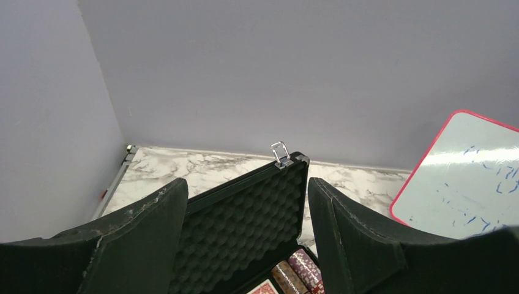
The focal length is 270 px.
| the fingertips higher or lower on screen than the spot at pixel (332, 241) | higher |
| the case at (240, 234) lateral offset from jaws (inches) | 1.1 left |
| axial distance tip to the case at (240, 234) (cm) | 9.5 |
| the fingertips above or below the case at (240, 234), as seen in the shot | above |
